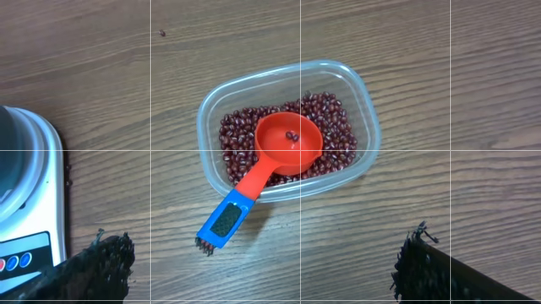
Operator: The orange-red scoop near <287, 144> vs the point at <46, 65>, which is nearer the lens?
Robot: The orange-red scoop near <287, 144>.
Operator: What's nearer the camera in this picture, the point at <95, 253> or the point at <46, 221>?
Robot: The point at <95, 253>.
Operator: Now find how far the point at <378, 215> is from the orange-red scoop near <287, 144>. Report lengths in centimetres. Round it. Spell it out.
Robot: Twelve centimetres.
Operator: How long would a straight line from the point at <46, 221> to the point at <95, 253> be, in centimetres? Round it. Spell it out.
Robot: Twenty-nine centimetres.
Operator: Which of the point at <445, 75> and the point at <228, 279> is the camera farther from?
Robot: The point at <445, 75>.
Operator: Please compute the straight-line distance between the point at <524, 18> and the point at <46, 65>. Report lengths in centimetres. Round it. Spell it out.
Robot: Sixty-three centimetres.
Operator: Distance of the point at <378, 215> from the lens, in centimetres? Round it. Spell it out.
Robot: Twenty-nine centimetres.
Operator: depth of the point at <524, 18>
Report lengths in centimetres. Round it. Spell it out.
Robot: Thirty-four centimetres.
